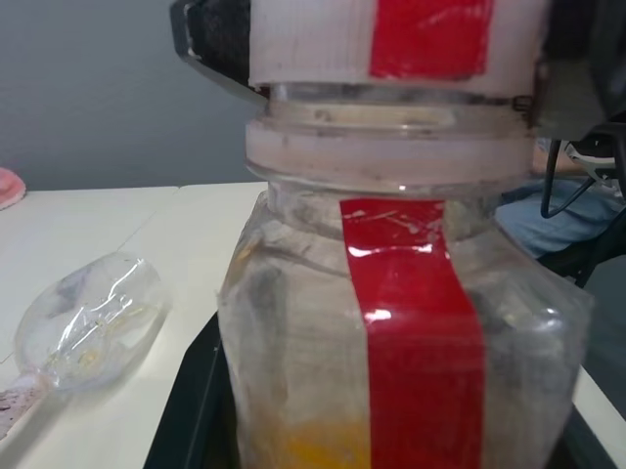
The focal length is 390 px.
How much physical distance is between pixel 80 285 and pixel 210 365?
0.819 ft

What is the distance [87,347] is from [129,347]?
0.033 meters

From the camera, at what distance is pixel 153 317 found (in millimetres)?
306

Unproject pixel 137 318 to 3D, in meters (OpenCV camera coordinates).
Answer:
(-0.134, 0.063, 0.287)

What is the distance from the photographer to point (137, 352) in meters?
0.284

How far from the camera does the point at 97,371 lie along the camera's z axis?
0.251 m

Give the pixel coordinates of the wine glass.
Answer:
(94, 318)

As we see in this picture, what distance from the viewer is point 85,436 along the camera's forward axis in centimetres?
22.6

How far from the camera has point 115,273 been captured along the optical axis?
0.923ft

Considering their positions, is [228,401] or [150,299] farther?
[150,299]

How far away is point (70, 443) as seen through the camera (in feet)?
0.732

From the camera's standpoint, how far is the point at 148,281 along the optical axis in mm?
298

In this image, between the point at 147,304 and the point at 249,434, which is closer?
the point at 249,434

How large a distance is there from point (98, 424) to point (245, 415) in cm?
22.8

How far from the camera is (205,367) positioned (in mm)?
65

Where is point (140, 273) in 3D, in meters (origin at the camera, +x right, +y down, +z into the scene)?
(-0.134, 0.030, 0.292)

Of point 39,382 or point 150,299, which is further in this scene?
point 150,299
